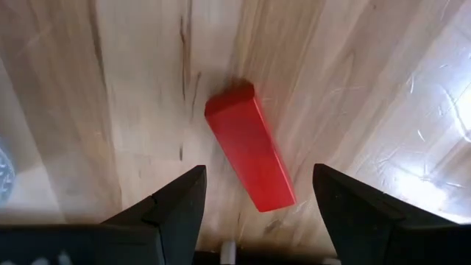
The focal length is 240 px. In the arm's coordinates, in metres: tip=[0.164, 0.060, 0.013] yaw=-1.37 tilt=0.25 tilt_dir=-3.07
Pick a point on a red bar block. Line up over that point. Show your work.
Red bar block: at (232, 111)
Spot straight below the gripper: (262, 153)
Gap right in the picture ~ -0.014 m
Gap up in the picture ~ 0.024 m
Picture right, in the arm's axes = (cos(yaw), sin(yaw)) = (cos(-1.37), sin(-1.37)) = (0.199, -0.980)
Picture up, in the arm's axes = (-sin(yaw), cos(yaw)) = (0.980, 0.199)
Move = gap right * picture right + gap up * picture up = -0.014 * (0.199, -0.980) + 0.024 * (0.980, 0.199) = (0.021, 0.018) m
Target = tip + move = (0.164, 0.060) + (0.021, 0.018) = (0.185, 0.078) m
Distance to move = sqrt(0.021**2 + 0.018**2) = 0.028 m
Lined up before the move (within 0.02 m)? 0.028 >= 0.02, so no
